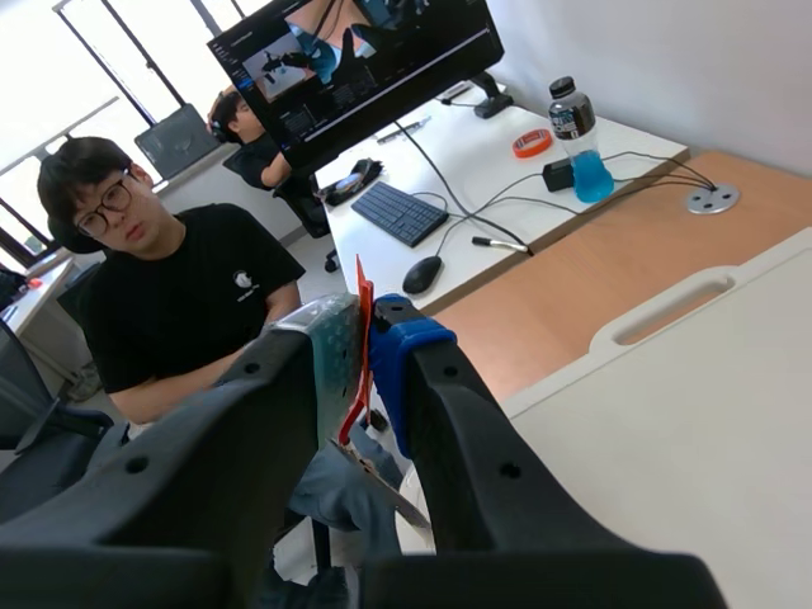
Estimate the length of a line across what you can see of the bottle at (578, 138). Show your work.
Actual span ≈ 22.4 cm
Edge pixels: (560, 79), (597, 200)
Span in pixels = √((597 − 560)² + (200 − 79)²) = 127 px
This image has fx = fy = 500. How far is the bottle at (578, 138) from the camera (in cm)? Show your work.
Depth = focal length × actual span / span in pixels = 500 × 22.4 / 127 = 88.2 cm
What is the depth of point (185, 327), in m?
1.123
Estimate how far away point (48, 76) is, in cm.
272.0
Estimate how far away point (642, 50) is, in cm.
89.7
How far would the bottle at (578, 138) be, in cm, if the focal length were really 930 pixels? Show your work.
Depth = focal length × actual span / span in pixels = 930 × 22.4 / 127 = 164.0 cm
